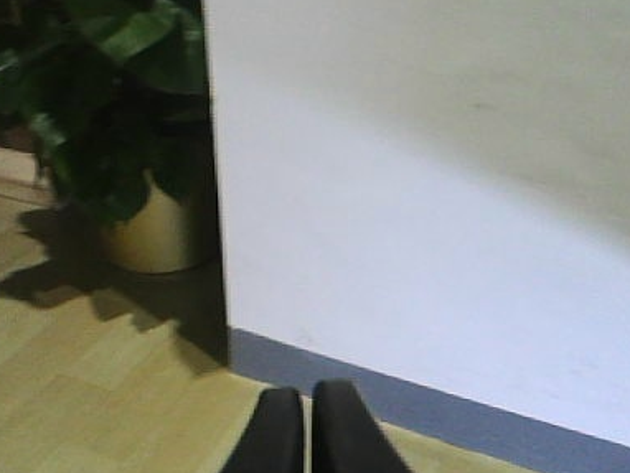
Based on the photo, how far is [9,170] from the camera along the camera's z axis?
226.5 centimetres

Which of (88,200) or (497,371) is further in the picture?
(88,200)

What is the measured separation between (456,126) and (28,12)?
0.849 metres

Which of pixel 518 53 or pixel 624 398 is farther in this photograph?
pixel 624 398

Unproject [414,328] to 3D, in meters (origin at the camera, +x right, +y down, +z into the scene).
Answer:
(0.166, 0.153, 1.348)

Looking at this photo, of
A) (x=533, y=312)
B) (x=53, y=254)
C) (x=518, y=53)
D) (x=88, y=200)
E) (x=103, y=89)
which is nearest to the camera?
(x=518, y=53)

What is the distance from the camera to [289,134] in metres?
1.270

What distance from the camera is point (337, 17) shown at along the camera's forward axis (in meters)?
1.142

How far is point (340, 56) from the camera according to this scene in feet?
3.832

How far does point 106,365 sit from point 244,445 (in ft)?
5.218

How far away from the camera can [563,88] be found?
41.42 inches

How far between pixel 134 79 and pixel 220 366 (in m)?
0.584

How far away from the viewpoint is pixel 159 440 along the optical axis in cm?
143.0

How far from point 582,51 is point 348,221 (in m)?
0.445

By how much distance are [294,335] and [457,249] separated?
38.5cm

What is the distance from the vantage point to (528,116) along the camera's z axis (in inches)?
42.86

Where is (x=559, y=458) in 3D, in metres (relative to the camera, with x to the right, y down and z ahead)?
(0.399, 0.364, 1.342)

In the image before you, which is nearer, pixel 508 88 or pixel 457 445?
pixel 508 88

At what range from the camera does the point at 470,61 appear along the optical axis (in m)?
1.089

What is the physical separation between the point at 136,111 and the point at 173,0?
27.0 centimetres

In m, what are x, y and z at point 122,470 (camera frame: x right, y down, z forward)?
(-0.322, 0.394, 1.370)

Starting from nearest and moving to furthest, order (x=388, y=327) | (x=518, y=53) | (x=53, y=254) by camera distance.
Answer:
(x=518, y=53)
(x=388, y=327)
(x=53, y=254)

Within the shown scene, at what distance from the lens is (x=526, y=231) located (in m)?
1.169
